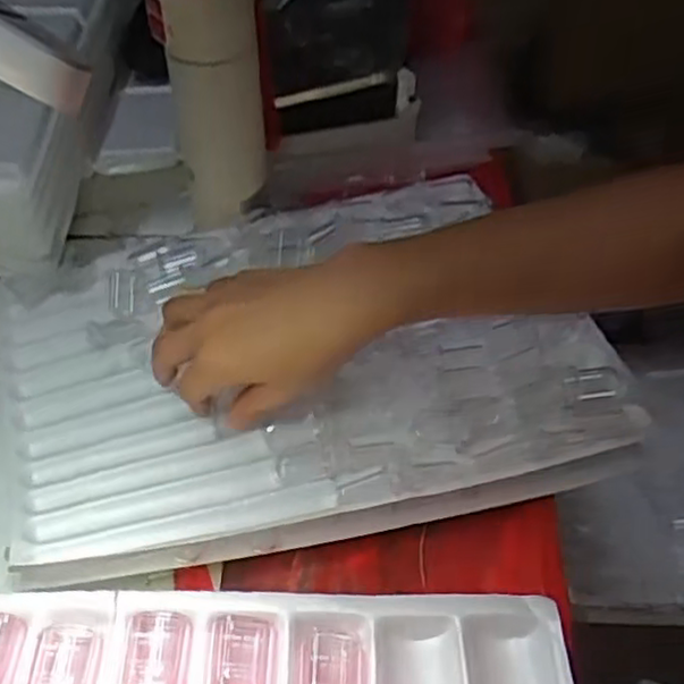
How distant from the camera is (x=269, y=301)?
1.377 ft

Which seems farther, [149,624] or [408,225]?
[408,225]

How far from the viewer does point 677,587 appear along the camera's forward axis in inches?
30.42

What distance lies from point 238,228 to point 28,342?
0.186 meters

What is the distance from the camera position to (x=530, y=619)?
353 millimetres

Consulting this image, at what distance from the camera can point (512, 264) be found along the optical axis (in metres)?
0.406

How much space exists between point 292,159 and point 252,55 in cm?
10.8

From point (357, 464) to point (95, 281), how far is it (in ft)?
0.871

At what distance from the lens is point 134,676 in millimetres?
320

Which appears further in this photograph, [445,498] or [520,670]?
[445,498]

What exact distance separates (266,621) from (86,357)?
0.858ft

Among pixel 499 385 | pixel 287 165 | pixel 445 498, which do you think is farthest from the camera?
pixel 287 165

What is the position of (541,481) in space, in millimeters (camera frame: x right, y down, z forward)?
(117, 85, 464)

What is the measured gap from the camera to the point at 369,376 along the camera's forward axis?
0.503 meters

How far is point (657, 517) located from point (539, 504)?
40.4cm

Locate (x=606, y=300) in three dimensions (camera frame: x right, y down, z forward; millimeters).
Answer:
(132, -16, 422)

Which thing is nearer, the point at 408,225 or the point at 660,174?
the point at 660,174

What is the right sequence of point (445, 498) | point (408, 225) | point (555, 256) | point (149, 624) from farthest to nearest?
point (408, 225), point (445, 498), point (555, 256), point (149, 624)

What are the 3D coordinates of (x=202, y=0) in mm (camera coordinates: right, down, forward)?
(-93, -208, 566)

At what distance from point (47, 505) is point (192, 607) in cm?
13.5

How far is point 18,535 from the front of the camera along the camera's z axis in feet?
1.351

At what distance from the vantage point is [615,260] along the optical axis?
40.4cm

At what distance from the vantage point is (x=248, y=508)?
43.1 centimetres
